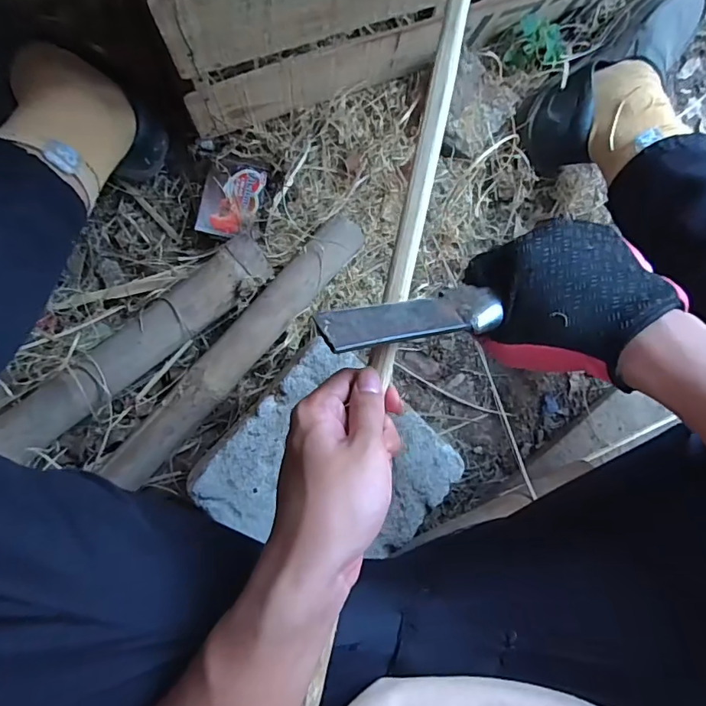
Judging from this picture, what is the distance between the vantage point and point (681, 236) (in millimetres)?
436

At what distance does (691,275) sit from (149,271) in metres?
0.533

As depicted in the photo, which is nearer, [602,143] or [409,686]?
[409,686]

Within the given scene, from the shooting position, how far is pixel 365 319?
28.8 centimetres

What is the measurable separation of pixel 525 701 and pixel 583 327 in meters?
0.223

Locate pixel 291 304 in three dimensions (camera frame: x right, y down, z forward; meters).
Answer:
(-0.066, -0.051, 0.511)

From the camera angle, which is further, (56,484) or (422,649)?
(422,649)

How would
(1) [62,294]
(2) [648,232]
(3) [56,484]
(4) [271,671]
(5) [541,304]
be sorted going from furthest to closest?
1. (1) [62,294]
2. (2) [648,232]
3. (5) [541,304]
4. (3) [56,484]
5. (4) [271,671]

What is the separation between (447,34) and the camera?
33.5 centimetres

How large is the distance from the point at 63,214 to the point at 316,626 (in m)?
0.346

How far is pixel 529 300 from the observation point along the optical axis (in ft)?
0.984

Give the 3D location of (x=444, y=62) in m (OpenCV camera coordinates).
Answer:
(0.063, -0.200, 0.332)

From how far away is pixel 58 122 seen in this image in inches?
15.84

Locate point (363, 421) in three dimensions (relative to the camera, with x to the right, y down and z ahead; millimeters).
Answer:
(6, 39, 275)

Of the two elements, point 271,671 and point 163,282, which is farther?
point 163,282

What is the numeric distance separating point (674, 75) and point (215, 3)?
59.5 cm

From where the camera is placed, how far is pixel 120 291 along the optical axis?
0.527 metres

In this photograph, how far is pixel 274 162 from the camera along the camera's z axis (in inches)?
20.75

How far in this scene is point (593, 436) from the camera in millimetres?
571

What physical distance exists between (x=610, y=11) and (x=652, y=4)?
41mm

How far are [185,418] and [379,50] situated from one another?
0.424m

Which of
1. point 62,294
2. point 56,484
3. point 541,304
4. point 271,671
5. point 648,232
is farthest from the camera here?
point 62,294

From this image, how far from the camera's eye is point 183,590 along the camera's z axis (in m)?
0.283
